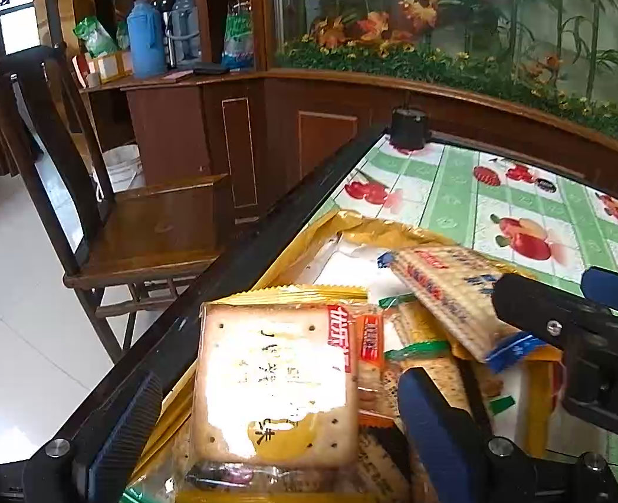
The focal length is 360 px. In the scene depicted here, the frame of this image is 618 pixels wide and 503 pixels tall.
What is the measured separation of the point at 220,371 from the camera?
139 mm

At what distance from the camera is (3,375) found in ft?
3.158

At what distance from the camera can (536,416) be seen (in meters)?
0.166

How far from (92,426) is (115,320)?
1160 mm

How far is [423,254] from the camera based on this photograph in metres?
0.222

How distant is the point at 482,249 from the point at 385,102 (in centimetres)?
98.1

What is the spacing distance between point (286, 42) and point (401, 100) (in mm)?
494

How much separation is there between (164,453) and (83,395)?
1.111 metres

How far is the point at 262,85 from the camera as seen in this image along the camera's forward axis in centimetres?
128.9

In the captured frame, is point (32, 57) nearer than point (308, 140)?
Yes

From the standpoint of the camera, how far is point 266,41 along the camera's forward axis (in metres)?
1.203

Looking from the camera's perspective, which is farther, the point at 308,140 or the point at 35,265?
the point at 35,265

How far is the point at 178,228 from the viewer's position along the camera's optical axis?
0.846 meters

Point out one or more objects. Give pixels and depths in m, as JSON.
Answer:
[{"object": "yellow bag", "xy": [355, 227], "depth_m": 0.296}, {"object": "wooden chair", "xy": [155, 236], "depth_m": 0.821}, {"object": "yellow salted-egg cracker packet", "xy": [273, 395], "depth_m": 0.133}]

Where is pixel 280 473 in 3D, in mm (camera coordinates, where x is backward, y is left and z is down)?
(-122, 10, 86)

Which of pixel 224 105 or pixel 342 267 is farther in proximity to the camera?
pixel 224 105

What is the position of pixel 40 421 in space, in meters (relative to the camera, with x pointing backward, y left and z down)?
(-0.850, 0.872, 0.549)

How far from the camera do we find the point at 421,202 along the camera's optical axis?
41.2 centimetres
